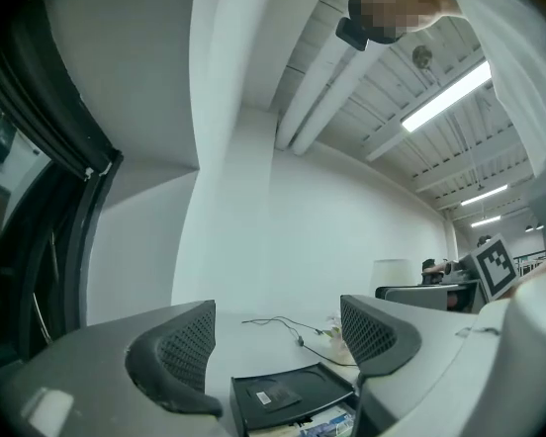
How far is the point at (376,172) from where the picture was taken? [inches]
77.3 inches.
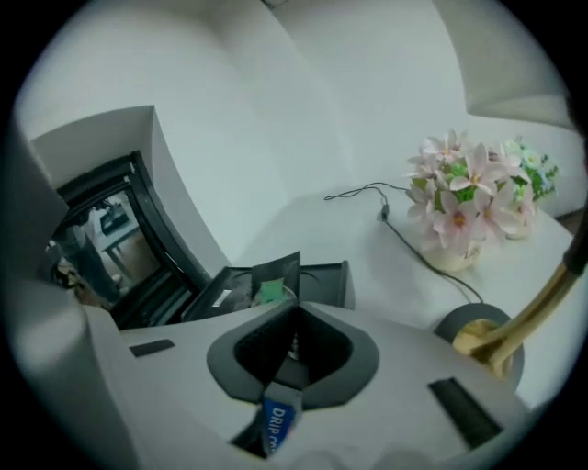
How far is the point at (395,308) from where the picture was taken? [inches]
5.8 inches.
